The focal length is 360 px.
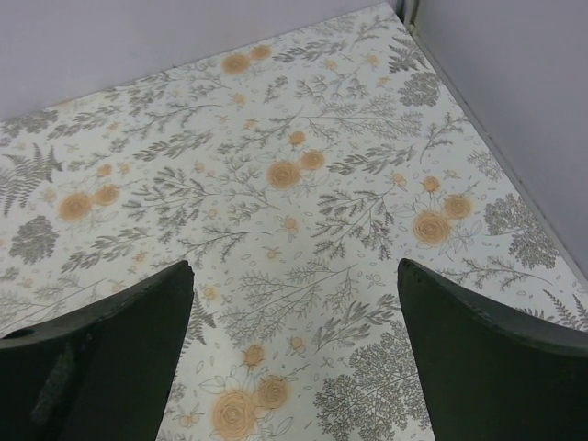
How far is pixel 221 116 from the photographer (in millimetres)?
483

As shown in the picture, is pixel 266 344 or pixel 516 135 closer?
pixel 266 344

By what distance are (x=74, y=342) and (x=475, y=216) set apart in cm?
41.2

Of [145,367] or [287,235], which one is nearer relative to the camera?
[145,367]

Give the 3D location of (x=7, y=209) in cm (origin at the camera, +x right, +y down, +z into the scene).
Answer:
(-36.7, -1.8, 45.0)

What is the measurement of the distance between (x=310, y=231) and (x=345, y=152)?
11.4 centimetres

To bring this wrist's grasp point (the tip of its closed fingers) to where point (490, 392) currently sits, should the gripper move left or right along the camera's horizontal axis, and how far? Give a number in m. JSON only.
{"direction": "right", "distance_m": 0.044}

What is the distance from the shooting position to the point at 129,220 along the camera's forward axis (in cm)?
43.1

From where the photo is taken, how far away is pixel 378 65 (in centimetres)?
49.9

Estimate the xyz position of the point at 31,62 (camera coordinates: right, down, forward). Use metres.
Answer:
(-0.341, -0.209, 0.457)

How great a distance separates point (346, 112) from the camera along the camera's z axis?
47.1 centimetres

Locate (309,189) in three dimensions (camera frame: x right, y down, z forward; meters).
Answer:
(0.014, -0.041, 0.430)

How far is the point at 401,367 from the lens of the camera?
34.6 cm

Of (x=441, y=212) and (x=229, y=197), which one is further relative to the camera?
(x=229, y=197)

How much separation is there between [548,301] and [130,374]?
40.2 centimetres

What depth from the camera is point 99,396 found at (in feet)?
0.261

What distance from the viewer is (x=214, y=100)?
495mm

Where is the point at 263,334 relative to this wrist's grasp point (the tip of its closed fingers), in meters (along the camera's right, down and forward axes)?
(-0.033, 0.094, 0.219)

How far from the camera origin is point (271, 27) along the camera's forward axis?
0.526 metres

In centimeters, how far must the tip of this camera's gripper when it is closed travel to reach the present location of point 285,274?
24.5

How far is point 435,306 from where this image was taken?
10.9 centimetres

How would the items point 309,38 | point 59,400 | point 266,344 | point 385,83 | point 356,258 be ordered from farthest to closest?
point 309,38 → point 385,83 → point 356,258 → point 266,344 → point 59,400

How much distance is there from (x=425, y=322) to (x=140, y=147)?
45.5cm

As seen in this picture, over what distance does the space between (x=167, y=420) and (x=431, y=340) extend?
322mm

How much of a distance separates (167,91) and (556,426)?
550 mm

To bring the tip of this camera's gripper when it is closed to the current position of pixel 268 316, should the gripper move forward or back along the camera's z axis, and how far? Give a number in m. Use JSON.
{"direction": "forward", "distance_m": 0.225}

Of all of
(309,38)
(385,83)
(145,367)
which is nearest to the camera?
(145,367)
